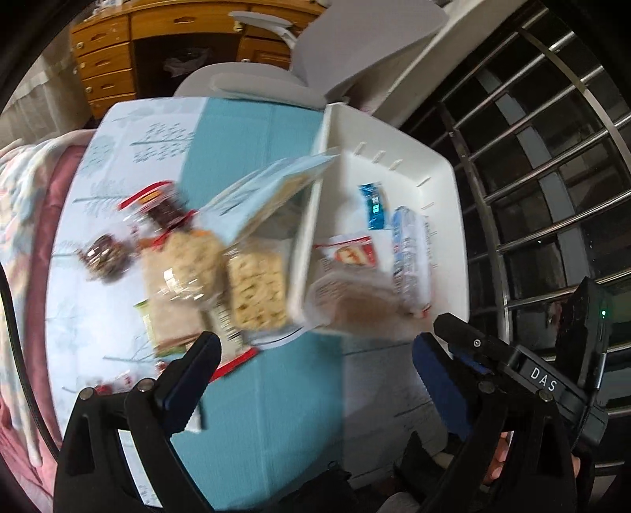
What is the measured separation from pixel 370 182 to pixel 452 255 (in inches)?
7.27

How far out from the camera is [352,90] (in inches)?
20.56

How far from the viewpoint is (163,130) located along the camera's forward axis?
29.1cm

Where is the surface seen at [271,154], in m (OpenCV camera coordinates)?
(-0.066, -0.177, 0.346)

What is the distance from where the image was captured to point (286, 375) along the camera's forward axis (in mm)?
278

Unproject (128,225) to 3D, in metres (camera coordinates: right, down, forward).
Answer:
(-0.244, -0.056, 0.249)

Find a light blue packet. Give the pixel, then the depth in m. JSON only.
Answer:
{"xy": [268, 197], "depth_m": 0.210}

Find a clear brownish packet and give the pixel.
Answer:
(351, 300)

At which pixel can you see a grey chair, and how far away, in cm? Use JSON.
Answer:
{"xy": [252, 83], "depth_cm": 33.3}

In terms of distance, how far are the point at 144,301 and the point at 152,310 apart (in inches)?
1.32

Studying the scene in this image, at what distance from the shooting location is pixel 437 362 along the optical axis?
8.5cm

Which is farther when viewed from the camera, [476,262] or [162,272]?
[476,262]

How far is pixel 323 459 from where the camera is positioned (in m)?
0.26

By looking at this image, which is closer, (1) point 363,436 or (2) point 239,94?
(1) point 363,436

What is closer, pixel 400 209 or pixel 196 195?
pixel 196 195

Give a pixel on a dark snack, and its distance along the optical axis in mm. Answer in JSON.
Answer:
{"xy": [105, 259], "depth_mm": 204}

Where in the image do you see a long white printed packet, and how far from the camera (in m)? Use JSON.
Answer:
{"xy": [410, 253], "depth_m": 0.337}

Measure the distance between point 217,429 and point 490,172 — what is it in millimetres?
696

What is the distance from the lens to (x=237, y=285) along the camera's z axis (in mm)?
247

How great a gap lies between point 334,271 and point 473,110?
58.4 cm

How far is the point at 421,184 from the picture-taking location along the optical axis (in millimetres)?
432

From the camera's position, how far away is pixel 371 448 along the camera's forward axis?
28.8 centimetres

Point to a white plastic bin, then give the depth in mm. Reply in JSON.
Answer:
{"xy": [454, 190], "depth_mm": 351}
